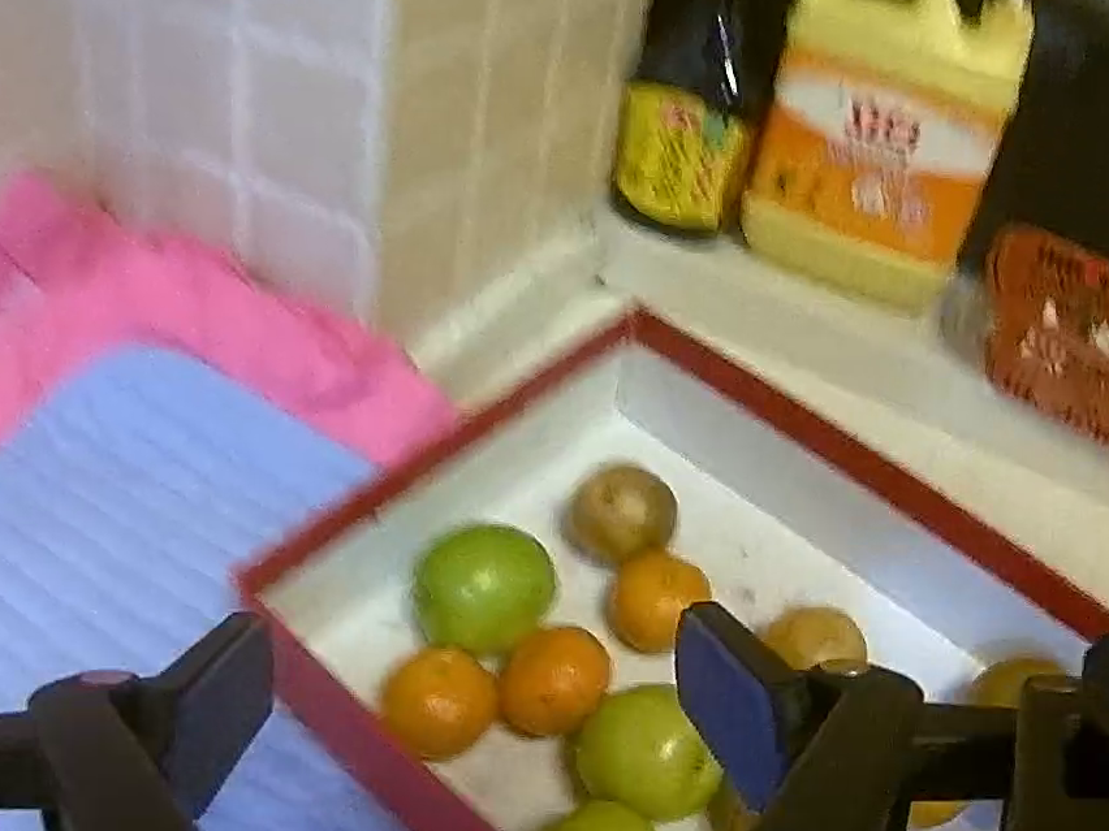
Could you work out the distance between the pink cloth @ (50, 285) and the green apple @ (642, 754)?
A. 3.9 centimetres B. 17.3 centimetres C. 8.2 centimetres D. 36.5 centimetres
D. 36.5 centimetres
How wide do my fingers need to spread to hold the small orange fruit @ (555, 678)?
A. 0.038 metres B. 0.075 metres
A. 0.038 metres
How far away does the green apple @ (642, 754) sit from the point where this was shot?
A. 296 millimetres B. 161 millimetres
A. 296 millimetres
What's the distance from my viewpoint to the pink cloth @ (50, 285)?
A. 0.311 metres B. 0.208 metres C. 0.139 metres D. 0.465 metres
D. 0.465 metres
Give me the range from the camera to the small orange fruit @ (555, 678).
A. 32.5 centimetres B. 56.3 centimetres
A. 32.5 centimetres
